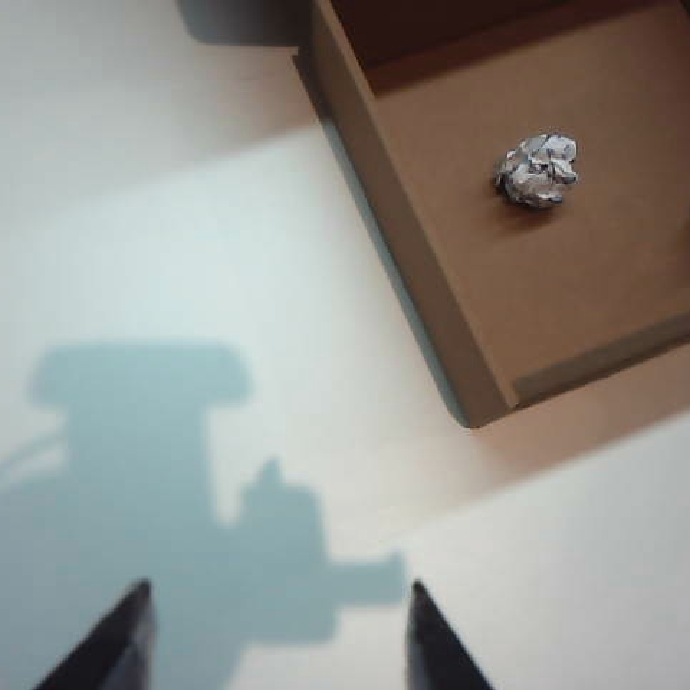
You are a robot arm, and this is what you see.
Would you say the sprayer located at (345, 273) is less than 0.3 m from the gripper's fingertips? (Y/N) I don't see a sprayer.
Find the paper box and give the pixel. (447, 288)
